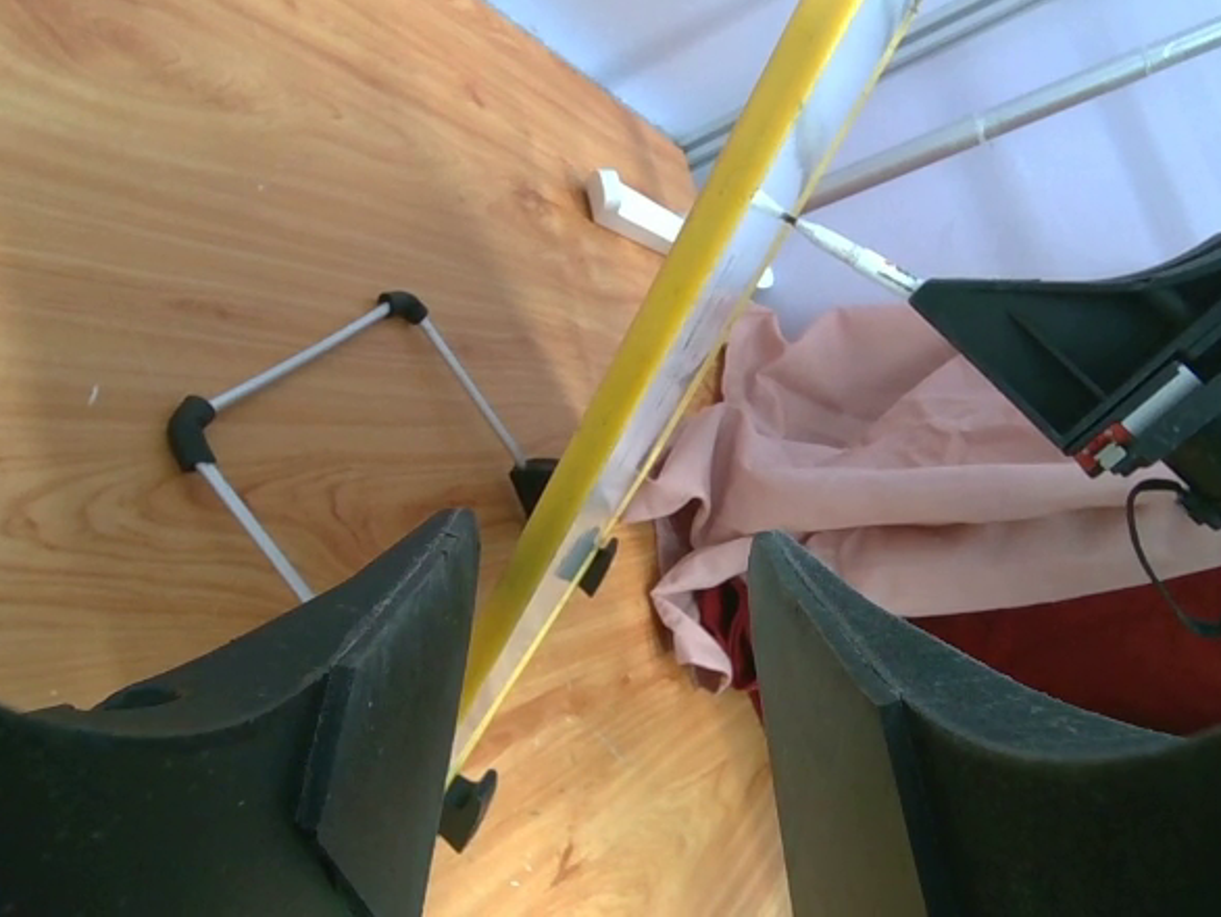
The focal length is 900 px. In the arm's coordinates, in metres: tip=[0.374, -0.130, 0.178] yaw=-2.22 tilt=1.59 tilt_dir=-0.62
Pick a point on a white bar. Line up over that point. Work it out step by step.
White bar: at (209, 469)
Going straight down, the gripper lands at: (52, 746)
Offset right in the image ≈ 0.008 m
Offset up in the image ≈ 0.092 m
Image right, in the arm's axes = (cos(yaw), sin(yaw)) = (cos(-2.22), sin(-2.22)) = (-0.605, -0.797)
Image up, in the arm's axes = (-sin(yaw), cos(yaw)) = (0.797, -0.605)
Move = offset right * image right + offset up * image up = 0.008 * (-0.605, -0.797) + 0.092 * (0.797, -0.605) = (0.068, -0.062) m
Goal = tip + move = (0.374, -0.130) + (0.068, -0.062) = (0.442, -0.192) m
Distance to move = sqrt(0.068^2 + (-0.062)^2) = 0.092 m
Lined up to begin with (within 0.02 m)? 0.092 >= 0.02, so no
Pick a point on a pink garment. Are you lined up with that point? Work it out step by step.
Pink garment: at (969, 522)
Going straight down, the gripper lands at: (52, 746)
Offset right in the image ≈ 0.334 m
Offset up in the image ≈ 0.206 m
Image right, in the arm's axes = (cos(yaw), sin(yaw)) = (cos(-2.22), sin(-2.22)) = (-0.605, -0.797)
Image up, in the arm's axes = (-sin(yaw), cos(yaw)) = (0.797, -0.605)
Move = offset right * image right + offset up * image up = 0.334 * (-0.605, -0.797) + 0.206 * (0.797, -0.605) = (-0.038, -0.391) m
Goal = tip + move = (0.374, -0.130) + (-0.038, -0.391) = (0.336, -0.521) m
Distance to move = sqrt((-0.038)^2 + (-0.391)^2) = 0.393 m
Lined up (within 0.02 m)? 0.393 >= 0.02, so no
